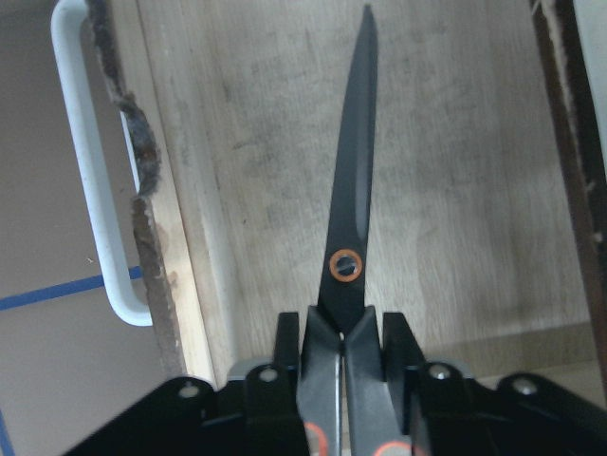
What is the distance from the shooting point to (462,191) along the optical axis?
0.247 meters

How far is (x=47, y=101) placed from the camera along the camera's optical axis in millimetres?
361

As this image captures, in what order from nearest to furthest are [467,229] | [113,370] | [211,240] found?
[211,240] → [467,229] → [113,370]

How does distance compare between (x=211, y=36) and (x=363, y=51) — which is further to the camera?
(x=211, y=36)

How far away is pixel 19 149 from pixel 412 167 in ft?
1.047

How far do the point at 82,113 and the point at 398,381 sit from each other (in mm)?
194

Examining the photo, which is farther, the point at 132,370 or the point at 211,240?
the point at 132,370

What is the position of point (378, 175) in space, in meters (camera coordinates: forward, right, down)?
(0.249, 0.040, -0.029)

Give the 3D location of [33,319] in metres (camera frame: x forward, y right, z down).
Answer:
(0.361, -0.226, 0.076)

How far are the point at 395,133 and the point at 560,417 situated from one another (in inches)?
7.12

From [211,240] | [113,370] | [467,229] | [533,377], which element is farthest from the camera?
[113,370]

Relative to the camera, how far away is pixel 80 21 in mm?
206

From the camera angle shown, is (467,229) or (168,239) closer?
(168,239)

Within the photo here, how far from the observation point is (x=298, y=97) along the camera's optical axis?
24.9 centimetres

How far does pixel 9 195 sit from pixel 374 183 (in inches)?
12.02

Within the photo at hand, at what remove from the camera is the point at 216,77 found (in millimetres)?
250

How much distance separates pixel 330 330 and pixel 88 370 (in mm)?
307

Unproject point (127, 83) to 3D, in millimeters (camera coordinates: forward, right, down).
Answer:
(189, -78, -62)

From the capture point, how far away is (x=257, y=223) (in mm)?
253

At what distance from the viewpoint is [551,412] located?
0.094 metres

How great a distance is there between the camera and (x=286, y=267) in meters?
0.253

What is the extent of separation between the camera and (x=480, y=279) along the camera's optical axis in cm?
24.9

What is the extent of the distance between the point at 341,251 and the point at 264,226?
0.394ft
